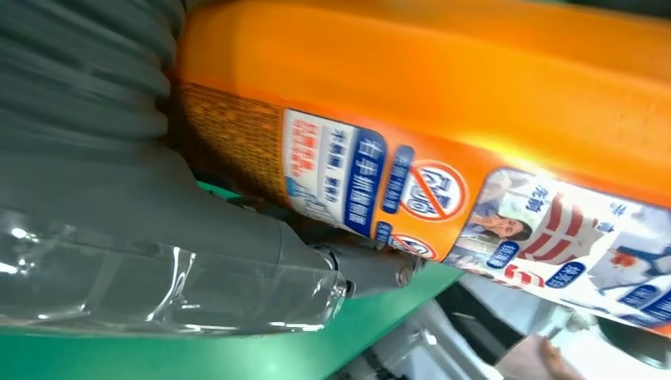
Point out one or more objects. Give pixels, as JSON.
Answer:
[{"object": "label", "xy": [443, 206]}]

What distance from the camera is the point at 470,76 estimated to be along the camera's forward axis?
6.8cm

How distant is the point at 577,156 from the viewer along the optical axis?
0.067 m

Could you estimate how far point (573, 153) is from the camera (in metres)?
0.067
